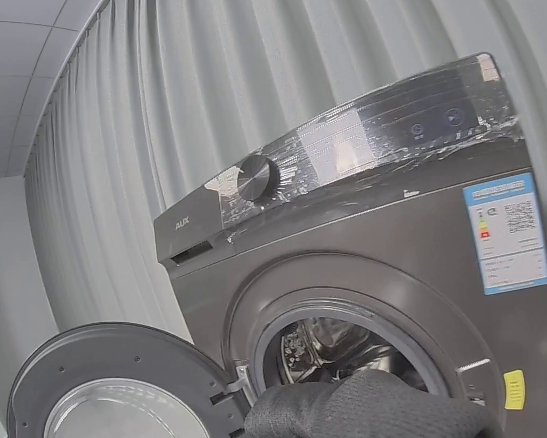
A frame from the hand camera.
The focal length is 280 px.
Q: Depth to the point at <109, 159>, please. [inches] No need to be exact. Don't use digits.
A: Sixty-eight inches.
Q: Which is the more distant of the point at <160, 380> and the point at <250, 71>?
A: The point at <250, 71>.
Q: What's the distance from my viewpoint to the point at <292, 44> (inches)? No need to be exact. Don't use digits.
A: Thirty-eight inches.
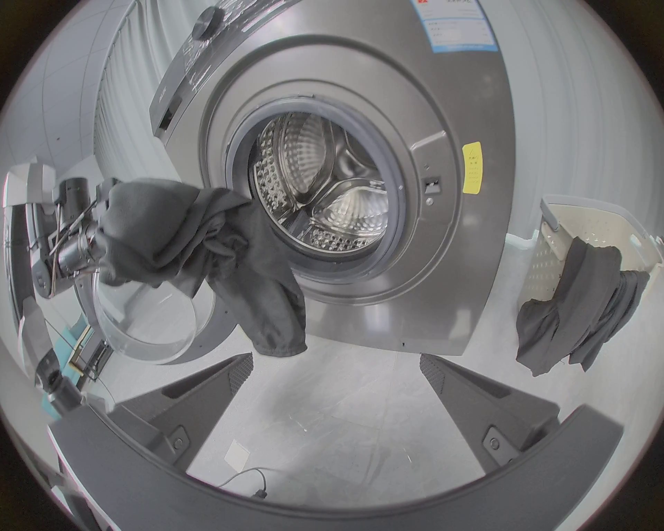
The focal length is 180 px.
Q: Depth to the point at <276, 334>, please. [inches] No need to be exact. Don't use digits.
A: Ten inches.
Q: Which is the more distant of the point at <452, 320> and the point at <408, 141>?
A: The point at <452, 320>.
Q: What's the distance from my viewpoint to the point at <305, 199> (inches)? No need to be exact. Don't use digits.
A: Twenty-five inches.
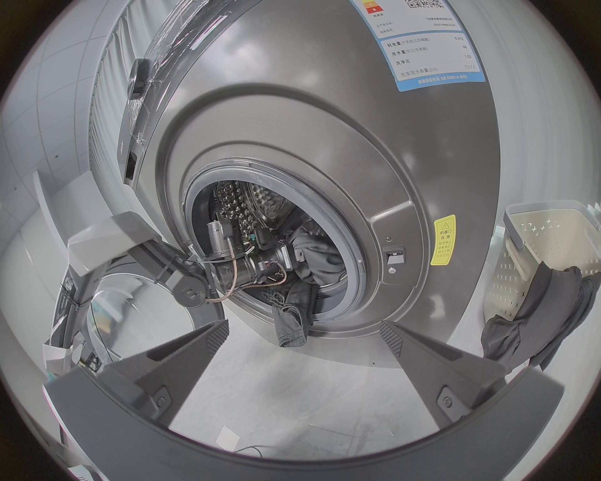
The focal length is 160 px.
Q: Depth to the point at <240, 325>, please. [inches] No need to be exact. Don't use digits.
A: Thirty-one inches.
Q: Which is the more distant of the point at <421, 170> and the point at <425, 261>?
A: The point at <425, 261>.
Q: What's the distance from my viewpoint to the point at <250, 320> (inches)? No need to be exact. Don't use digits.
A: Nineteen inches.
